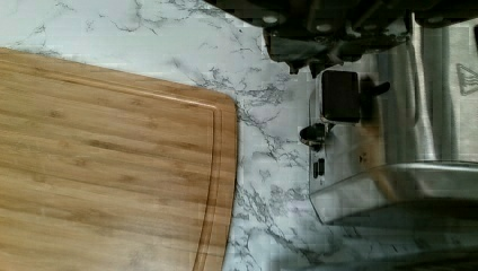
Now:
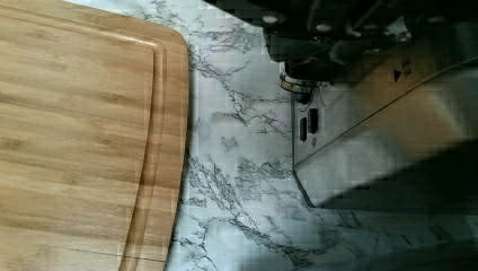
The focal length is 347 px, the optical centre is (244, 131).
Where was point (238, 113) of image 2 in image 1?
[271, 152]
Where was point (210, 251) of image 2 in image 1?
[251, 250]
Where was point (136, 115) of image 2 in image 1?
[203, 158]
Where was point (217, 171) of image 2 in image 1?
[256, 194]
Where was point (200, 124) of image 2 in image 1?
[244, 161]
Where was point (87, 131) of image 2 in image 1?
[172, 169]
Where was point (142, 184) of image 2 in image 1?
[208, 205]
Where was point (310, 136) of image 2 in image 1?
[319, 177]
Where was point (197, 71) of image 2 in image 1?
[242, 121]
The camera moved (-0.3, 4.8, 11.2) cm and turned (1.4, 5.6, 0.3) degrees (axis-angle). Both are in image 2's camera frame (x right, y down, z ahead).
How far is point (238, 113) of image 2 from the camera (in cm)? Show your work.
Match in image 1: (271, 152)
Lens distortion: small
Corrected for the turn = (271, 152) rotated by (-1.4, -5.6, -0.3) degrees = (237, 160)
Shift in y = 160 - 113 = 47 px
Pixels from centre = 160 - 131 = 29 px
Depth = (focal length · move down - pixels from centre · move ahead) / shift = (347 · 4.8 - 29 · 11.2) / 47 = (1665.6 - 324.8) / 47 = 1340.8 / 47 = 28.5 cm
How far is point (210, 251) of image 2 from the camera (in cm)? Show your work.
Match in image 1: (251, 250)
Lens distortion: small
Corrected for the turn = (251, 250) rotated by (-1.4, -5.6, -0.3) degrees = (218, 260)
Shift in y = 260 - 251 = 9 px, too small to triangulate
Depth ≈ 24.0 cm
